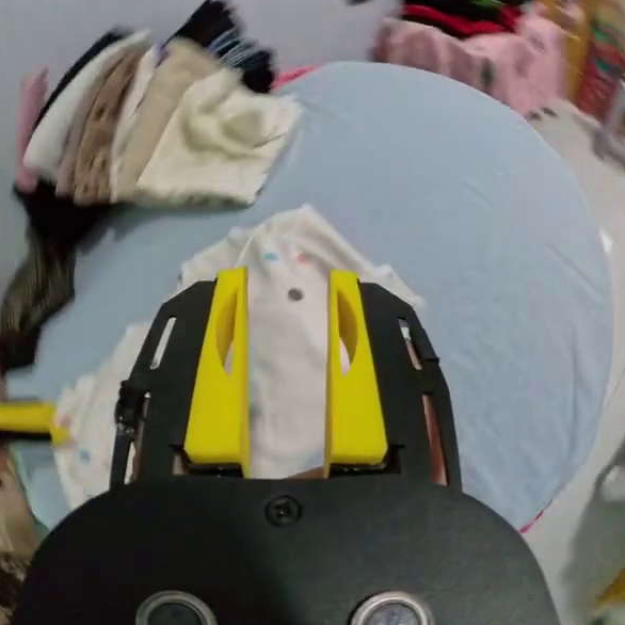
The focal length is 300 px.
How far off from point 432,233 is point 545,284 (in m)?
0.187

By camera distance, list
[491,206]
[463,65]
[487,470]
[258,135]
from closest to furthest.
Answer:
[487,470]
[491,206]
[258,135]
[463,65]

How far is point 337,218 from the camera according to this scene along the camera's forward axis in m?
0.480

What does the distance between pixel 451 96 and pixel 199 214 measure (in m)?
0.660

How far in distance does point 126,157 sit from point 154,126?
97 mm

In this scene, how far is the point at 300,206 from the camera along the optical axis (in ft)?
1.672

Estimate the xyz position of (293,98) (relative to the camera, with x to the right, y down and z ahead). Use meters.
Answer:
(-0.042, -0.590, 0.696)

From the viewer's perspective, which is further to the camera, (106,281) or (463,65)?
(463,65)

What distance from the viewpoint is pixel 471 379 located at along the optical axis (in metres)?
0.338

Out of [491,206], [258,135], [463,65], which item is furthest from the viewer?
[463,65]

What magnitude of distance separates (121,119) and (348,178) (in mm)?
519

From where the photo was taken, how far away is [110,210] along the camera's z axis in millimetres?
684

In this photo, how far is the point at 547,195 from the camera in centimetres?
40.8

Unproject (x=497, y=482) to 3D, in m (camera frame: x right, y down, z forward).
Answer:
(0.216, 0.199, 0.283)

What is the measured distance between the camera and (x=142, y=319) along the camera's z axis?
0.478m

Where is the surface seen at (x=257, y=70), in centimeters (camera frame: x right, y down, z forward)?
(-14.2, -67.0, 65.3)

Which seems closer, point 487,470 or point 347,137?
point 487,470

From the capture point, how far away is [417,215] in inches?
17.65

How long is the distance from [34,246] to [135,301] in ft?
1.286

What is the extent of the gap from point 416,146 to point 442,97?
0.741ft

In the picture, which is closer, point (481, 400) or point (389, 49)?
point (481, 400)

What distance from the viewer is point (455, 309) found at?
37.6 cm

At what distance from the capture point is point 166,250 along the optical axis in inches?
21.23
